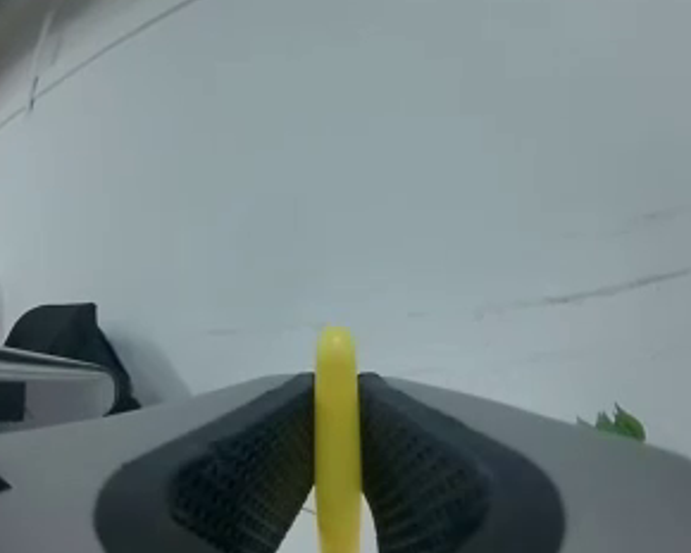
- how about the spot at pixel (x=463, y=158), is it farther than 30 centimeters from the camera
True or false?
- True.
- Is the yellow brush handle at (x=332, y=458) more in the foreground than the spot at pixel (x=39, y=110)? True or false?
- True.
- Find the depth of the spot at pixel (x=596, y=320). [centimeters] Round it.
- 61 centimeters from the camera.
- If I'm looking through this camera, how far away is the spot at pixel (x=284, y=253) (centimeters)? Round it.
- Roughly 82 centimeters from the viewpoint.
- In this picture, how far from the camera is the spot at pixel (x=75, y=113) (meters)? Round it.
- Around 1.15 meters.
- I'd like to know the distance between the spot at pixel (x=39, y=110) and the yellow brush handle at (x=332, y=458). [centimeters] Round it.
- It's about 203 centimeters.
